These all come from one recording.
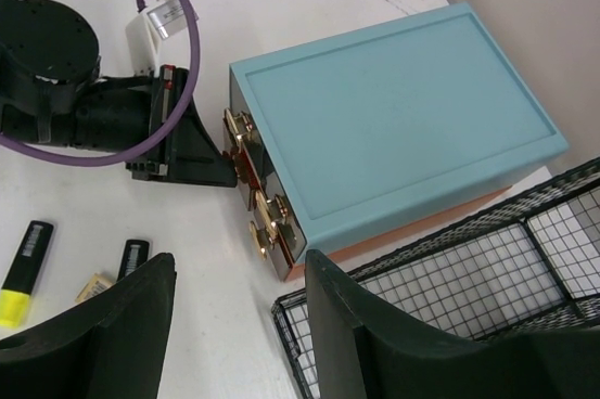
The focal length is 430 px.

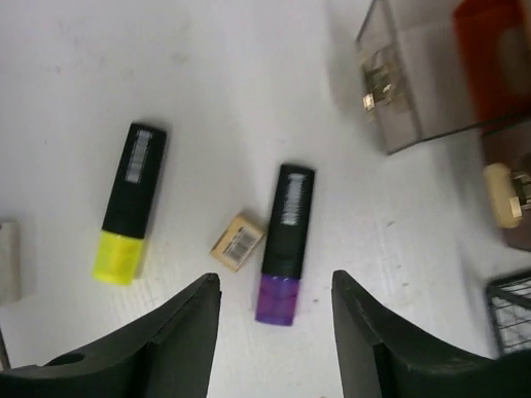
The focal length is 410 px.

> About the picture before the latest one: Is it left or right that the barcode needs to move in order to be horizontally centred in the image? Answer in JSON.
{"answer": "right"}
